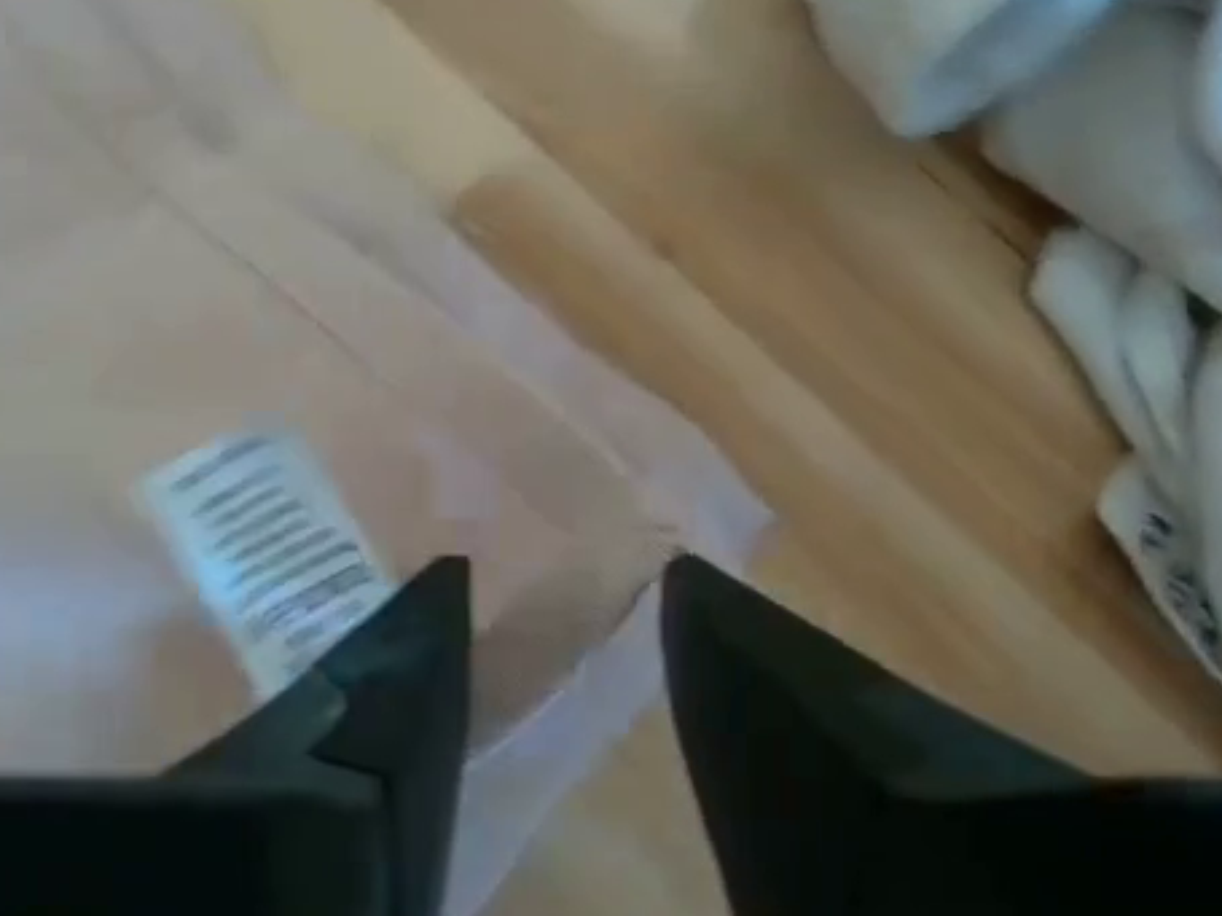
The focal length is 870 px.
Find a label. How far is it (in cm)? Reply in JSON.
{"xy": [264, 557], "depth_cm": 13.3}
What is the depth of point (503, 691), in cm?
13.3
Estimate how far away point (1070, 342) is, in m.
0.18
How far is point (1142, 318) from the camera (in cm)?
17.3
